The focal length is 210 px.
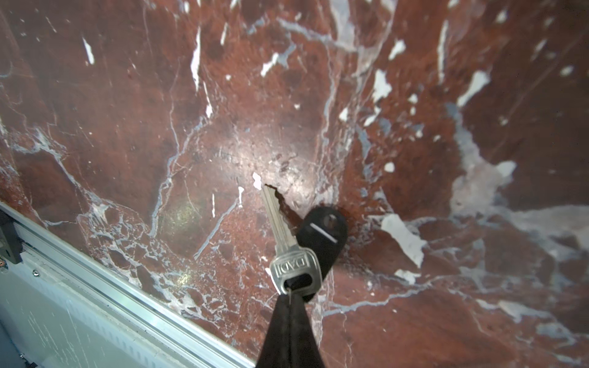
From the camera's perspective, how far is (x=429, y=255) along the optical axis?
9.2 cm

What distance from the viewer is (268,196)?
0.353ft

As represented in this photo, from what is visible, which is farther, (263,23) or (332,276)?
(332,276)

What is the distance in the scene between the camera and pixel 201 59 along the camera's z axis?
96 millimetres

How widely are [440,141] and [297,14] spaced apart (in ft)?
0.226

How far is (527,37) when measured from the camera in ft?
0.199

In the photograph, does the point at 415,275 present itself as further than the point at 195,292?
No

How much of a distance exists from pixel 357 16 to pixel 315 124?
3.7 cm

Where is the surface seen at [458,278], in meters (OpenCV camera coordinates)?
(0.076, 0.038, 0.091)

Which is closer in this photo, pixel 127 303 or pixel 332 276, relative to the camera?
pixel 332 276

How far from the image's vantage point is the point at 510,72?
0.210 ft

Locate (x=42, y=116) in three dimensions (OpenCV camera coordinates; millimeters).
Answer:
(-179, -48, 152)

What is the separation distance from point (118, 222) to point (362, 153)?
0.190 meters

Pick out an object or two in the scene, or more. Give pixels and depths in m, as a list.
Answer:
- silver key (292, 268): 0.098 m
- black tag (322, 237): 0.098 m
- table (127, 95): 0.118 m

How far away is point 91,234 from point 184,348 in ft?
0.440

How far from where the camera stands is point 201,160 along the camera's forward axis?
117 mm

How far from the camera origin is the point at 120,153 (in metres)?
0.137

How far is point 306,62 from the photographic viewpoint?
0.082 m
